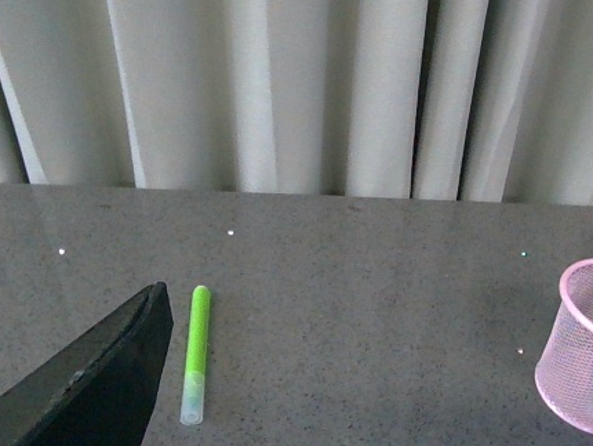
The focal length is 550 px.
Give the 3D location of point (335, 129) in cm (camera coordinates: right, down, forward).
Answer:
(4.7, -11.2, 64.9)

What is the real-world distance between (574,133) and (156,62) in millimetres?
480

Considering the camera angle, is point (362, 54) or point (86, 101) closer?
point (362, 54)

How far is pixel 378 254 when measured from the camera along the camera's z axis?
1.872 ft

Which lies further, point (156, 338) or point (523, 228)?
point (523, 228)

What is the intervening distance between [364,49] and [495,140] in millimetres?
181

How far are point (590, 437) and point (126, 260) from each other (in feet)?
1.43

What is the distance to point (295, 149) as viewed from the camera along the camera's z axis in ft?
2.09

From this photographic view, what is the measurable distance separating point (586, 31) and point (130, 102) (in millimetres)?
497

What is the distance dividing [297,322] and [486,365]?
163mm

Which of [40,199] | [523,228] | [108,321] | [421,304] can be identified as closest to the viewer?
[108,321]

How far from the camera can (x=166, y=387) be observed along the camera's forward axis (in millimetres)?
432

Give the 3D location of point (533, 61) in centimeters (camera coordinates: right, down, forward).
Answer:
(24.3, -16.6, 54.1)

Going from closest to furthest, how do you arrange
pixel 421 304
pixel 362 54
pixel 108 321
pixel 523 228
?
pixel 108 321 < pixel 421 304 < pixel 362 54 < pixel 523 228

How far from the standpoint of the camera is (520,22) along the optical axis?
0.52 metres

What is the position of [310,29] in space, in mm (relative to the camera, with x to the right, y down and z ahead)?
(15, -199, 558)

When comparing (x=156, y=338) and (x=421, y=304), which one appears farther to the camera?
(x=421, y=304)

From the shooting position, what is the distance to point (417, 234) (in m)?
0.60

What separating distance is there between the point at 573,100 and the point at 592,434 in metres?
0.38

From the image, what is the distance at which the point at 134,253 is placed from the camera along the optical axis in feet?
1.88

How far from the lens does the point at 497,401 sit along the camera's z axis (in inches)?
16.54

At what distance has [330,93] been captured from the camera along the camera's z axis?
2.034 feet

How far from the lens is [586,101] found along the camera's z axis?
591 millimetres
